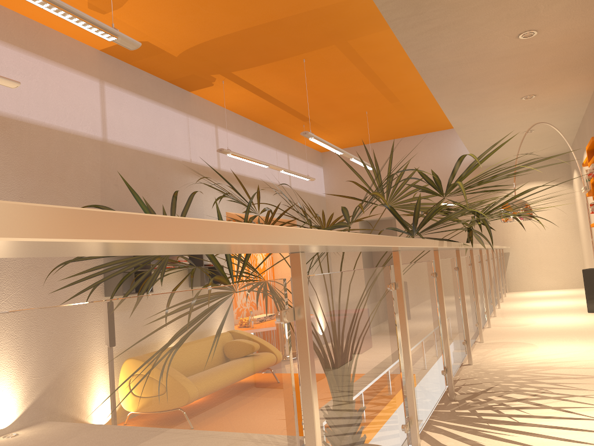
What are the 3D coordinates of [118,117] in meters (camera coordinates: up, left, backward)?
(1.24, 2.10, -6.03)

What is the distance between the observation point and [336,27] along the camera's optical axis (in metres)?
5.81

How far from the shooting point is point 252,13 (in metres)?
5.35

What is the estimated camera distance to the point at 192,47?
6008mm

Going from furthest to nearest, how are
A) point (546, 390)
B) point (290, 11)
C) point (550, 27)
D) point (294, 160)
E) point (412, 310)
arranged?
point (294, 160) → point (290, 11) → point (550, 27) → point (546, 390) → point (412, 310)

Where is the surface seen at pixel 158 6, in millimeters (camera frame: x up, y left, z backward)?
(2123, 1361, -5041)

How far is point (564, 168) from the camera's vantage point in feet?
32.8

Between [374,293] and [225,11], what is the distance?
4.29 meters

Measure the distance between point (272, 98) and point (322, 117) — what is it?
1.51 m

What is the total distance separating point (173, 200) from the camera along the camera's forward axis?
266cm

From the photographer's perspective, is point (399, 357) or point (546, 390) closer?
point (399, 357)

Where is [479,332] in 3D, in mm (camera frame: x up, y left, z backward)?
(-1022, -1705, -4808)

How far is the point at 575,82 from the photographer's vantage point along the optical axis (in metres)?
5.64

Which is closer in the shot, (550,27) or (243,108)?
(550,27)

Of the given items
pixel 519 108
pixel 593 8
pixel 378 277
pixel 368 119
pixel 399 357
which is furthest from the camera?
pixel 368 119

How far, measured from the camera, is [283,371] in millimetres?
1149

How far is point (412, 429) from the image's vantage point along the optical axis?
6.80 ft

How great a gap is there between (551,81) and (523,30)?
1629 mm

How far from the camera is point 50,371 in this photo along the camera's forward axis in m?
0.61

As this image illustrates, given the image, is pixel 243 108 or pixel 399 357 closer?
pixel 399 357

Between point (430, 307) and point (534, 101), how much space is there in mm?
4507

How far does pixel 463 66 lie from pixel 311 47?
2.09 meters

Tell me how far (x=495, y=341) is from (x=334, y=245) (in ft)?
14.1
